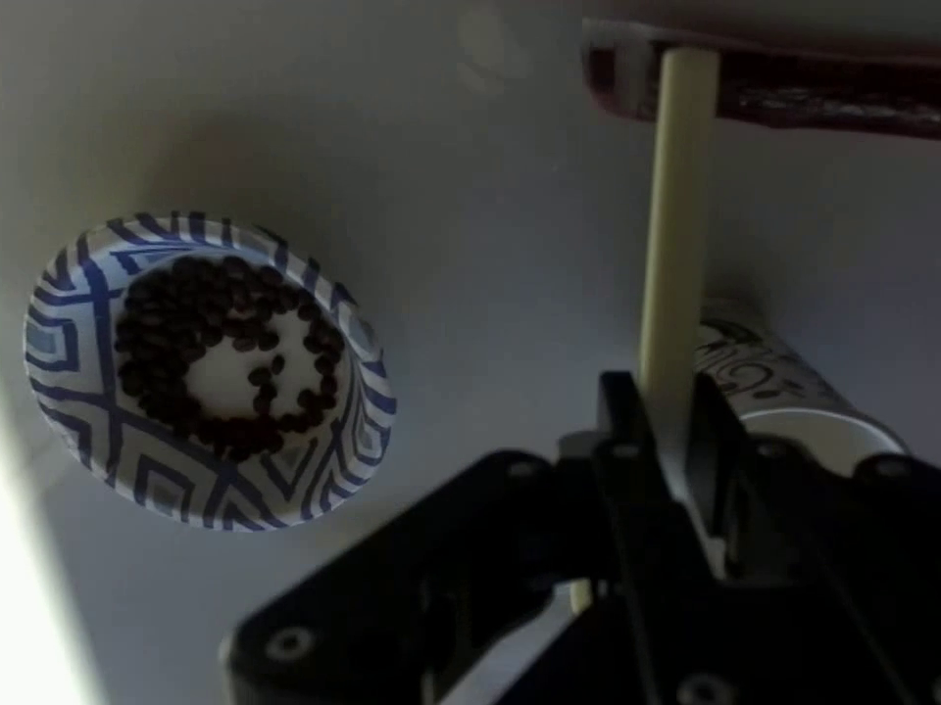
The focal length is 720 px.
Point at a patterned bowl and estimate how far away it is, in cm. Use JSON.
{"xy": [79, 323], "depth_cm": 28.6}
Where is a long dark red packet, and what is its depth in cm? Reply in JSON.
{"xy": [871, 93], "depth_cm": 25.3}
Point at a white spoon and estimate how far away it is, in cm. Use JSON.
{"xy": [678, 197], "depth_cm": 15.2}
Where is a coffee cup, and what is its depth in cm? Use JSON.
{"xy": [760, 367], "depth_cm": 22.0}
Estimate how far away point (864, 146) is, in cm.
27.3
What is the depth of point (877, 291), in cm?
29.9
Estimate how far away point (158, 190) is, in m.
0.295
